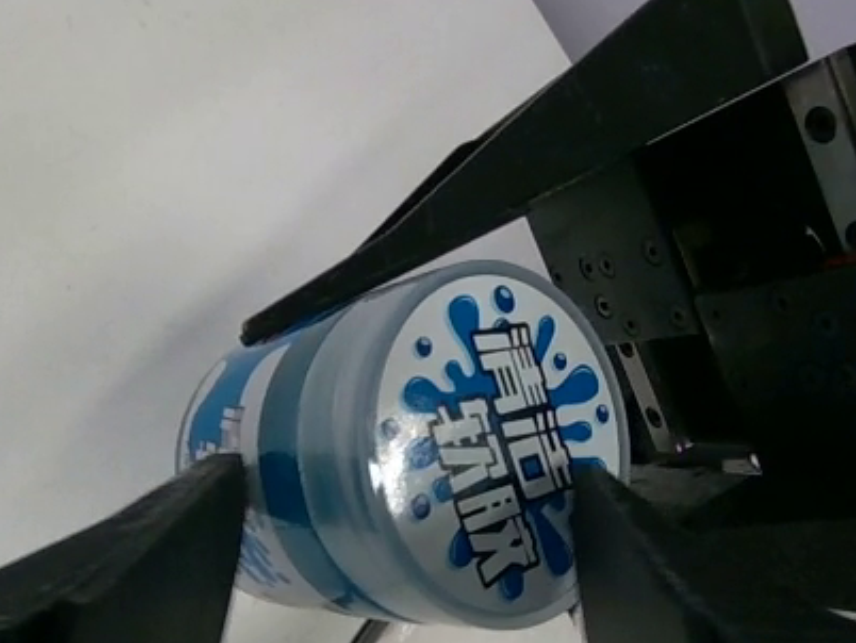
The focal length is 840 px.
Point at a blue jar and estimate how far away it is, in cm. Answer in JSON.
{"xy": [416, 431], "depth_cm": 13.5}
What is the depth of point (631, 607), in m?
0.102
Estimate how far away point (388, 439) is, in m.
0.132
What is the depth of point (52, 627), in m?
0.079
